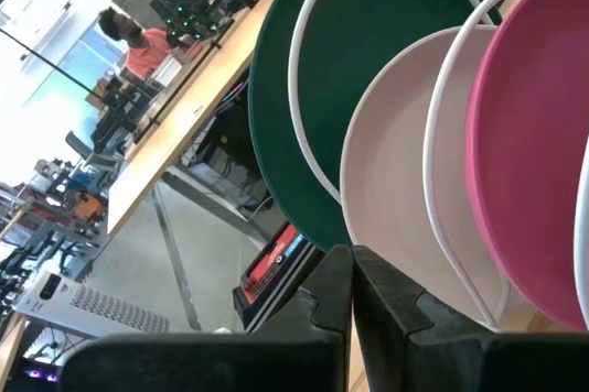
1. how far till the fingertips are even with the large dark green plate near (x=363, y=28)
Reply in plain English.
About 161 millimeters, forward only.
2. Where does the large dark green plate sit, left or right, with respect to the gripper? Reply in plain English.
I'd say right.
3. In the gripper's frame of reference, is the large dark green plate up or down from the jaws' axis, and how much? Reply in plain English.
That's 80 millimeters up, gripper frame.
